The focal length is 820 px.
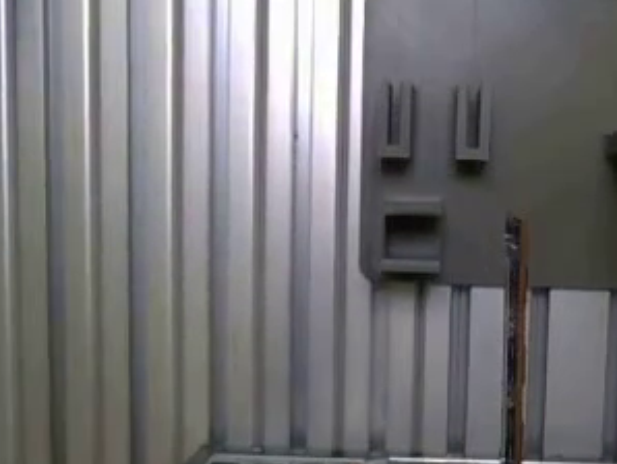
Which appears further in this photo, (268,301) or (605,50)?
(268,301)

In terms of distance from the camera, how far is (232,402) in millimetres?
414

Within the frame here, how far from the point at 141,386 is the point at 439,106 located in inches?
7.88

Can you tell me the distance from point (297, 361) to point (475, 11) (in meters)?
0.189

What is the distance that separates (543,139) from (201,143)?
0.164 metres

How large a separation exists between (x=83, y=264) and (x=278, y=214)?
3.84 inches

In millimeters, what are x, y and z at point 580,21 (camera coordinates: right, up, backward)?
(127, 99, -374)

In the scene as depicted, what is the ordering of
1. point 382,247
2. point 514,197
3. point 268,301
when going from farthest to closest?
point 268,301 > point 514,197 > point 382,247

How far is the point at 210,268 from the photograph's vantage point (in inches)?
16.21

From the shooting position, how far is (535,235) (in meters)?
0.383

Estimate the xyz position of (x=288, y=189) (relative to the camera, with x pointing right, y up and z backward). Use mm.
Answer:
(-8, 20, -404)

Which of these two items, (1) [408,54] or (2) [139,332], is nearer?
(1) [408,54]

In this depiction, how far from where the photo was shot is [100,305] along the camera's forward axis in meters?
0.421

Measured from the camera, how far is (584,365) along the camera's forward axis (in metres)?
0.389

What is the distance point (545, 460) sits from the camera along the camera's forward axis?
15.40 inches

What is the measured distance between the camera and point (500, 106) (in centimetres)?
38.2

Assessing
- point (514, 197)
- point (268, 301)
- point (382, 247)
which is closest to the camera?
point (382, 247)

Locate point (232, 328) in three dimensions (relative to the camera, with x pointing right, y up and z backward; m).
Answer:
(-0.036, -0.047, -0.412)

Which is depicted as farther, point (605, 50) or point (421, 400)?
point (421, 400)

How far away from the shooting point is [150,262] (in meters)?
0.416

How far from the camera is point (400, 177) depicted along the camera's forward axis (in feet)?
1.277

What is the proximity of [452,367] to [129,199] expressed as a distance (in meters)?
0.177

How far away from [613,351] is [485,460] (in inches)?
3.33
